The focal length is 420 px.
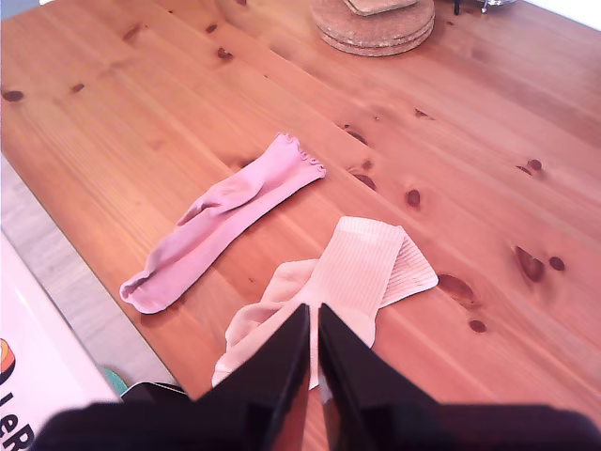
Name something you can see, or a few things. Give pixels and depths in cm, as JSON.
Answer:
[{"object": "cork mats", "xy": [375, 27], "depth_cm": 59.4}, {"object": "wooden table", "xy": [141, 104], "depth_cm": 55.9}, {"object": "beige socks", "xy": [352, 273], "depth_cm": 39.5}]

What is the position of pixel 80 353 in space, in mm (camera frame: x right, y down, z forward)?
(-190, 105, 357)

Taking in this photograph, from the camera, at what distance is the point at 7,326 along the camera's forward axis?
36.5 cm

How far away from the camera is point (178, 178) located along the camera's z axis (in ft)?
1.59

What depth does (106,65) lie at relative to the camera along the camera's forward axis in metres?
0.61

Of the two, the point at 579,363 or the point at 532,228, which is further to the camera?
the point at 532,228

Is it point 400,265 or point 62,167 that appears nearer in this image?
point 400,265

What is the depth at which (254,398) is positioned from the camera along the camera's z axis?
0.258ft

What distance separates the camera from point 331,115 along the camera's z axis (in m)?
0.54

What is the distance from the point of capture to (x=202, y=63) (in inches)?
23.89

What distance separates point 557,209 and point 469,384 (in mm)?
219

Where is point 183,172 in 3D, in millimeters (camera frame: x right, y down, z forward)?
(-142, -64, 490)

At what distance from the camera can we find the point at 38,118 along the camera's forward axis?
0.55 meters

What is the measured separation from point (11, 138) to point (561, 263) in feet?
2.10

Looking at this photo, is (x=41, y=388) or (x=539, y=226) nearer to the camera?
(x=41, y=388)

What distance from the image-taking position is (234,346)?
32.5 centimetres

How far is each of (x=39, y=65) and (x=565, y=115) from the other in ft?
2.35

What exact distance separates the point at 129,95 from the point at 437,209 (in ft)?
1.39
